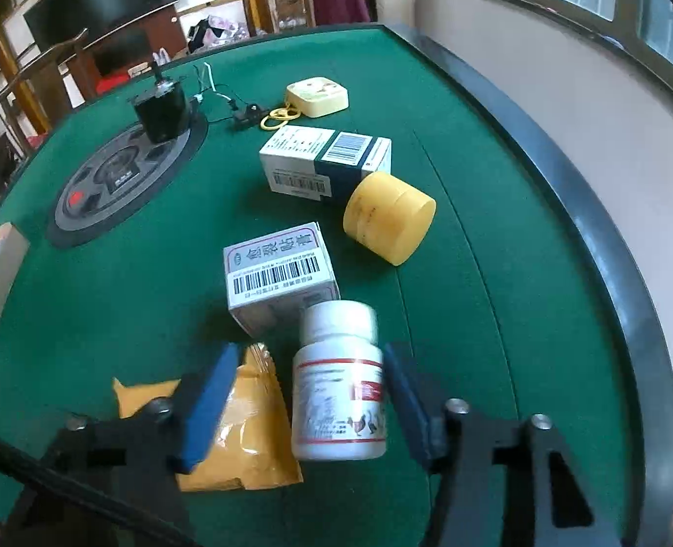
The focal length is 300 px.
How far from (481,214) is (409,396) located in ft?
0.48

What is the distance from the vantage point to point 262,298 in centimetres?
12.5

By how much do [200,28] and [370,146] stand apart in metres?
1.86

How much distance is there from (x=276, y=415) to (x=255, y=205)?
142 mm

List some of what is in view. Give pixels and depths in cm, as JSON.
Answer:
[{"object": "black motor-like block", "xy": [160, 111], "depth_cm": 24.7}, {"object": "yellow jar", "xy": [388, 218], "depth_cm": 14.8}, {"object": "white bottle", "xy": [341, 381], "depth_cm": 9.9}, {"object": "yellow packet", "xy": [244, 419], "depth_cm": 10.9}, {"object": "white carton", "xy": [279, 272], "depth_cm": 13.1}, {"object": "white-and-navy carton", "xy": [328, 165], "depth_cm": 17.3}]

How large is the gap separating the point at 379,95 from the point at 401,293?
236 millimetres

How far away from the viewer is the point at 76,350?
0.490 ft

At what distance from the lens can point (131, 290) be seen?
173mm

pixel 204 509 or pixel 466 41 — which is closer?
pixel 204 509

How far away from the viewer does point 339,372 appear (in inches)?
3.97

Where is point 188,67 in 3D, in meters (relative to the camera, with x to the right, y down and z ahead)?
(-0.281, -0.409, 0.446)

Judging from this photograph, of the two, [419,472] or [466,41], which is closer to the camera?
[419,472]

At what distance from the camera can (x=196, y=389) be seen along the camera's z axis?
79mm

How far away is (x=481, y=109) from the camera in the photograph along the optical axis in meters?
0.26

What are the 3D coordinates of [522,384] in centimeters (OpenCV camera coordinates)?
(9.6, 5.6, 12.7)

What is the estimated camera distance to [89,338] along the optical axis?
15.4 cm

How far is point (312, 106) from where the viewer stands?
0.846 feet
